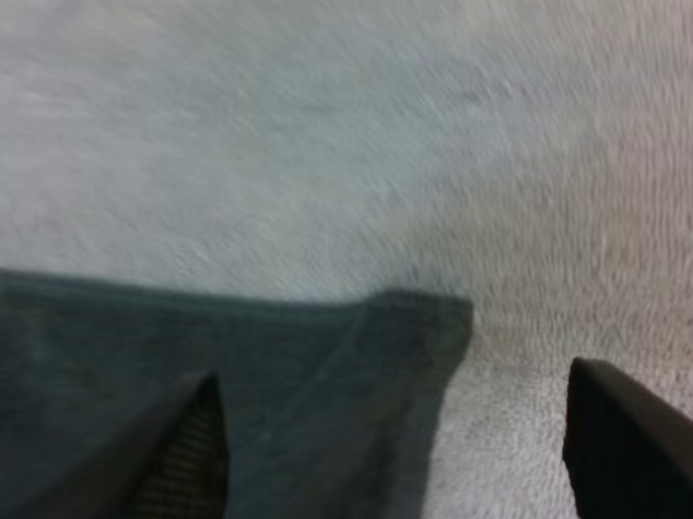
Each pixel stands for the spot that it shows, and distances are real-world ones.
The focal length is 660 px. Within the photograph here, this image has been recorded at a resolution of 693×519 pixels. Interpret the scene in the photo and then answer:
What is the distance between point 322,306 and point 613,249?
0.358 ft

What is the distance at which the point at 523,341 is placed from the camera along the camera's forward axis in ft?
0.786

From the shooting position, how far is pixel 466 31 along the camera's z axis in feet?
0.869

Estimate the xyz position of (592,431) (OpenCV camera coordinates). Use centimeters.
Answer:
(3.8, 2.7, 10.3)

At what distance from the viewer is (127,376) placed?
0.905ft

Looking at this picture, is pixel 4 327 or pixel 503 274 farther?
pixel 4 327

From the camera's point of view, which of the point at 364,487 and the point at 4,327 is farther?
the point at 4,327

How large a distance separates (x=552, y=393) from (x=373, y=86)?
13.7cm

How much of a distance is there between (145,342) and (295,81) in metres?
0.125

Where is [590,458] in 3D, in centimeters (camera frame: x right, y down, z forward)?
(3.8, 3.1, 10.4)

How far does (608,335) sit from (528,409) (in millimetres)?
38

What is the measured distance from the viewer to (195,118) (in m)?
0.287

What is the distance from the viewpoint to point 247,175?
0.277 m

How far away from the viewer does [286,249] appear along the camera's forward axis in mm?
267

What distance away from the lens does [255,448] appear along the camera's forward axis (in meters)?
0.248

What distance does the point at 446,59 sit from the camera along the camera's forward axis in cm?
26.5

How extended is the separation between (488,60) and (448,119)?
27 mm

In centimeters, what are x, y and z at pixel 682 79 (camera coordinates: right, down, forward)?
(12.2, -6.5, 24.2)

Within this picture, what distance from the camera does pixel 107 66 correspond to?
0.301 m

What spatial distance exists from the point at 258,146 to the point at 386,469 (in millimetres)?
138

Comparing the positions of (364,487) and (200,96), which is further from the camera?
(200,96)
